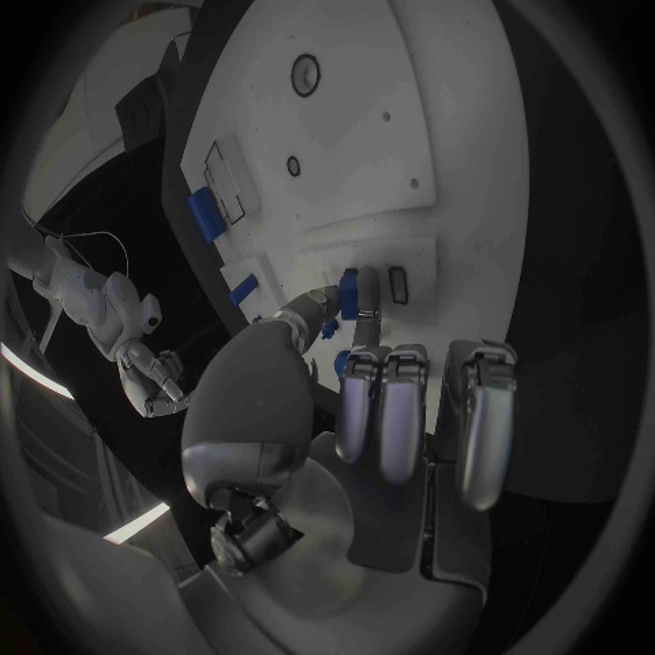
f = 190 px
Need to know the nearer one: pixel (262, 180) or pixel (354, 223). Tell me briefly. It looks like pixel (354, 223) is nearer.
Depth comparison between pixel (374, 171) and pixel (292, 187): which is farther? Tell me briefly. Pixel (292, 187).
Pixel (212, 156) — depth? Tell me briefly. 13.3 cm from the camera.
Looking at this photo, is pixel (380, 223) farther from the camera than pixel (300, 219)? no
how far away is pixel (380, 223) from pixel (292, 187)
Tell me briefly. I get 6.9 cm.
Pixel (354, 223) from pixel (262, 180), distance? Tell me briefly. About 9.9 cm apart.
How far is pixel (300, 219) away from pixel (212, 156)? Tell me briefly. 11.8 cm
